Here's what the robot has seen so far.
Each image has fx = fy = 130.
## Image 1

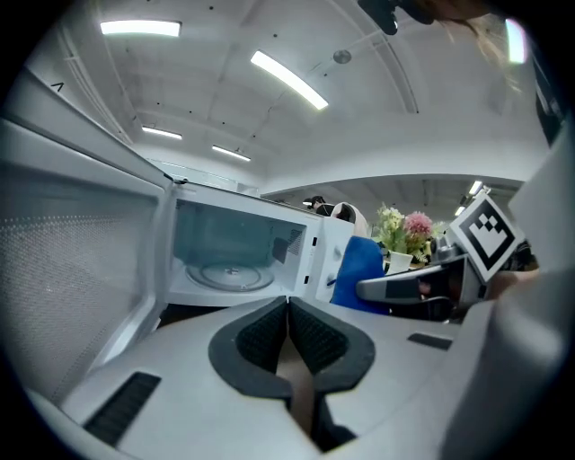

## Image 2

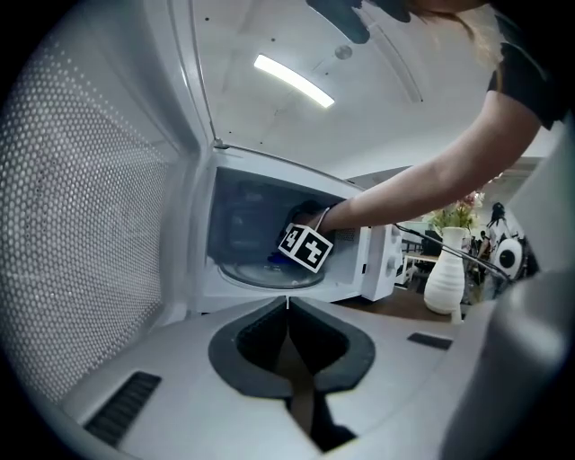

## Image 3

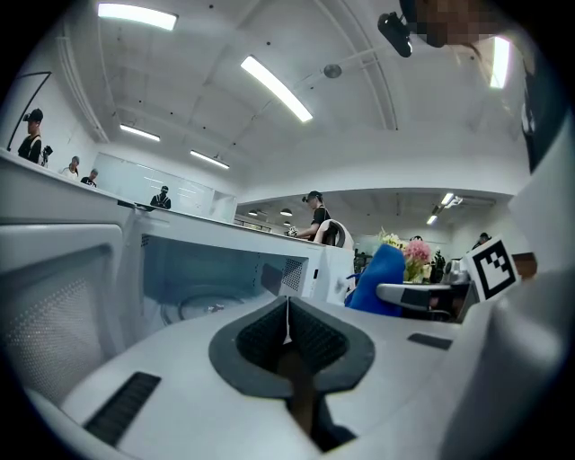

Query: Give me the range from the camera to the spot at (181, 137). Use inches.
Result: 129.1 inches
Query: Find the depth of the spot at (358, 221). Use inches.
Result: 172.3 inches
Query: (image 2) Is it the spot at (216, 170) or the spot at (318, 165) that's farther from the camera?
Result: the spot at (318, 165)
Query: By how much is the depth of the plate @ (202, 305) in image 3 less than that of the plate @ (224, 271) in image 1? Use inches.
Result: 3.3 inches
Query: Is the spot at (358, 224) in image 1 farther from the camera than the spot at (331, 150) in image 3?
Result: no
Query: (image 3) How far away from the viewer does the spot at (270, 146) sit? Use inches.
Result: 146.0 inches
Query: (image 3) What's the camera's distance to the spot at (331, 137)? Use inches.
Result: 111.3 inches
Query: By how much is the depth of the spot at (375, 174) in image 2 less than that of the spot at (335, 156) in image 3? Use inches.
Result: 16.6 inches
